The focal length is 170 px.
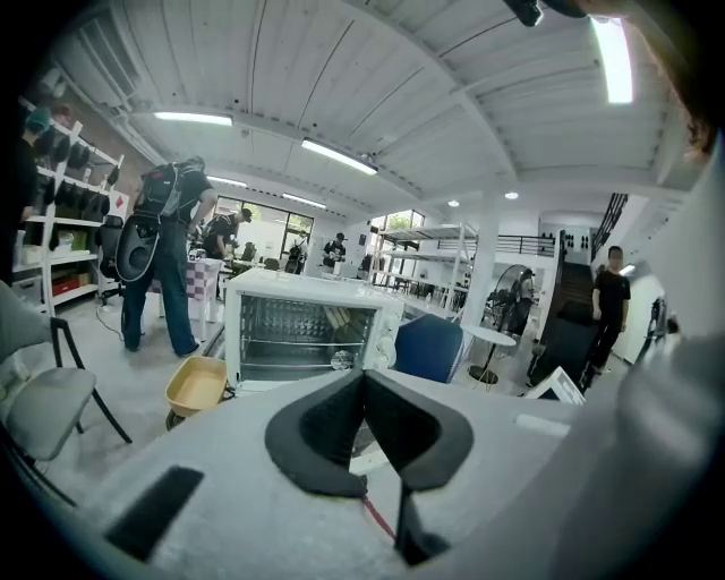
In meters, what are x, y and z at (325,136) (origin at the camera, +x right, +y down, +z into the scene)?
(-0.587, -2.321, 2.141)

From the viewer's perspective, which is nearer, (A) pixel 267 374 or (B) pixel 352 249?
(A) pixel 267 374

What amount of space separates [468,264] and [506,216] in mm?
5094

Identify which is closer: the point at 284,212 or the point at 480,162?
the point at 480,162

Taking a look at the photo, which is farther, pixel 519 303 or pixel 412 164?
pixel 412 164

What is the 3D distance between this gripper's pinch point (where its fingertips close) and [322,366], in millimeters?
426

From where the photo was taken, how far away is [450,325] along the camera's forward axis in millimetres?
804

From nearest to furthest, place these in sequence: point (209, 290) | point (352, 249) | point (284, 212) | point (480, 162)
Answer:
point (209, 290), point (480, 162), point (284, 212), point (352, 249)

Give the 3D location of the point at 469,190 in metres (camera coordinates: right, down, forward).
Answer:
(1.845, -1.638, 2.474)

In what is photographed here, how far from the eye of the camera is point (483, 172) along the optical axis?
2.166m

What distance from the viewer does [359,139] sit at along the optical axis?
84.91 inches

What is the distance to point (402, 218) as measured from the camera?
4884mm

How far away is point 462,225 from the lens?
2068mm

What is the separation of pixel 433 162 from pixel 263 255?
469.1 centimetres

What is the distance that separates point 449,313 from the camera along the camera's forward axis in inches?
92.02

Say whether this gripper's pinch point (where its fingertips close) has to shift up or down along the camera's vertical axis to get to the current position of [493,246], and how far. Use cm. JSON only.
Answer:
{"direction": "up", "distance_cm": 62.5}

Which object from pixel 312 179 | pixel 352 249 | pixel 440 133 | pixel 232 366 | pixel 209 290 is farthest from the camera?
pixel 352 249

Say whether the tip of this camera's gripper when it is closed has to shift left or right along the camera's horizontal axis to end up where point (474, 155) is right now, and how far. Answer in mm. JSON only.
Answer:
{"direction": "right", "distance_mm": 1610}

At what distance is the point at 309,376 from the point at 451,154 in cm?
311.2

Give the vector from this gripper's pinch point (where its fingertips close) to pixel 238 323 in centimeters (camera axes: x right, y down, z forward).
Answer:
(-26.9, 2.7, 19.7)

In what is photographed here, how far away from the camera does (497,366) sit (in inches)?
79.79

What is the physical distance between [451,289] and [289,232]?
14.455ft

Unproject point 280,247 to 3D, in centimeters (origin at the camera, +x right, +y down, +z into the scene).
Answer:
(-239.1, -108.1, 459.0)

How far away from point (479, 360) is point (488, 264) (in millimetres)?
1454

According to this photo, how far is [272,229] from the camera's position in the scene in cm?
442.4

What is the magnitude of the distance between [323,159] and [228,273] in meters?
3.910

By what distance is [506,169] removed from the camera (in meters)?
1.649
